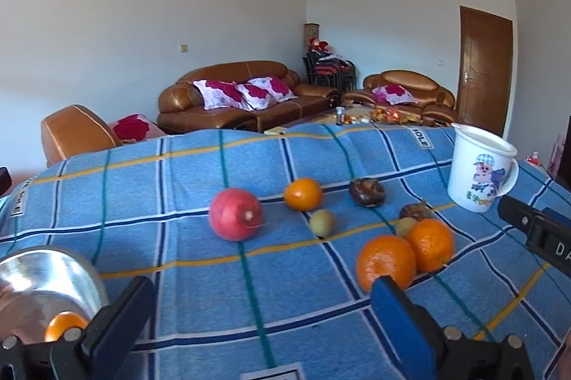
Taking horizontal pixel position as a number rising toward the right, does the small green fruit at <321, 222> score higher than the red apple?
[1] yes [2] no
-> 1
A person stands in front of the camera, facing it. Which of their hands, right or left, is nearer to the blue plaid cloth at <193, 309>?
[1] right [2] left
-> 1
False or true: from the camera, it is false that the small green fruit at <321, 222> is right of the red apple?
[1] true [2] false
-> 2
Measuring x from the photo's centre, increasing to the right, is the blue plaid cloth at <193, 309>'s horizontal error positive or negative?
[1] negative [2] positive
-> 1
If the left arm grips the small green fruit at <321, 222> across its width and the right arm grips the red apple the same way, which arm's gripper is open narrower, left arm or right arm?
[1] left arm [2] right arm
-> 1
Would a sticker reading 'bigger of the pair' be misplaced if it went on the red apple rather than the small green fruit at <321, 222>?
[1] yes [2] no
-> 2
